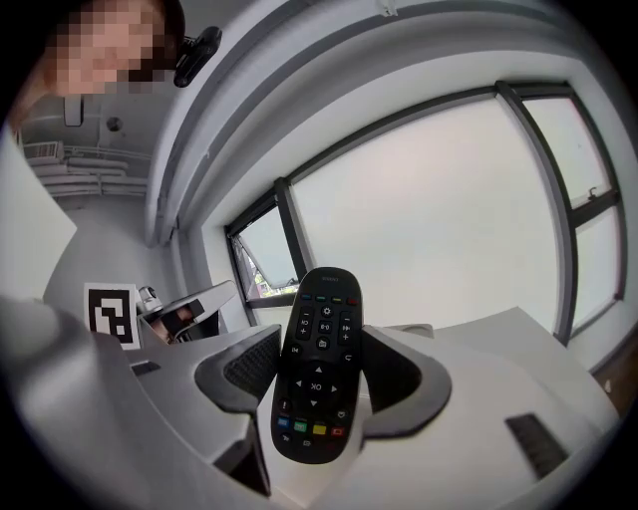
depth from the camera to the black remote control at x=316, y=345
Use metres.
0.096 m
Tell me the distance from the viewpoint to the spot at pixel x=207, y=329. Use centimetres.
16.6 cm
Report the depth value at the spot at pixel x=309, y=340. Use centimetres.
9.7 cm
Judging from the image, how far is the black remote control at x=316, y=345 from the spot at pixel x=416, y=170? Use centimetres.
91.7 cm
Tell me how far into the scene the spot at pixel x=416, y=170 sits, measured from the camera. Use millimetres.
661 mm
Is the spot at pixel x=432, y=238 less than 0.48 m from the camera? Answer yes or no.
no
